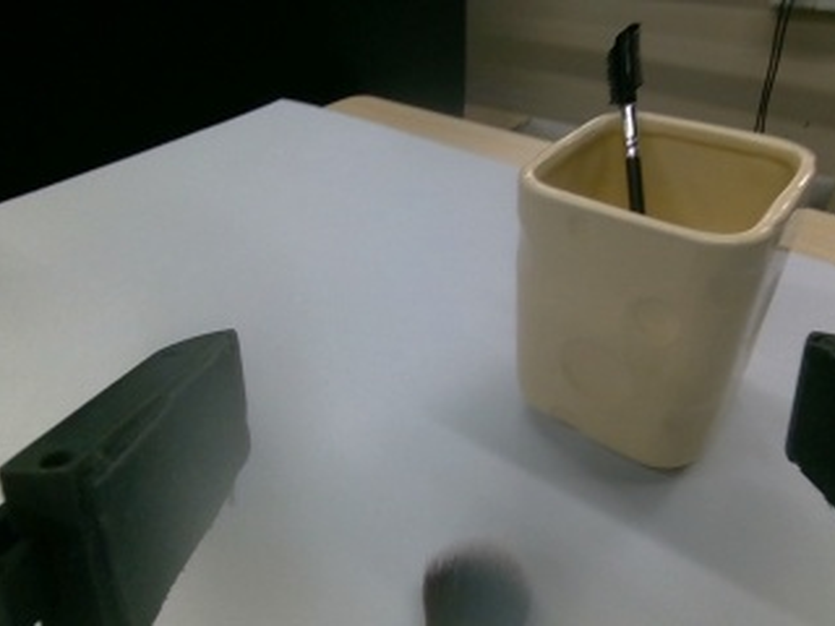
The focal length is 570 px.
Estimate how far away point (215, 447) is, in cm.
7.8
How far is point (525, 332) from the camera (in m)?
0.219
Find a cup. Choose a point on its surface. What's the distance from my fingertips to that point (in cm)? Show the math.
Where the fingertips would meet: pixel (508, 344), depth ~ 11.2 cm
Cup: pixel (653, 319), depth ~ 17.6 cm
Forward = object depth - fingertip depth = 17.6 - 11.2 = 6.4 cm
Right of the fingertips ~ 5.0 cm
Down from the fingertips ~ -0.4 cm
Straight-line distance = sqrt(forward**2 + right**2 + down**2) = sqrt(6.4**2 + 5.0**2 + (-0.4)**2) = 8.1 cm
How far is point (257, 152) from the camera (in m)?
0.495
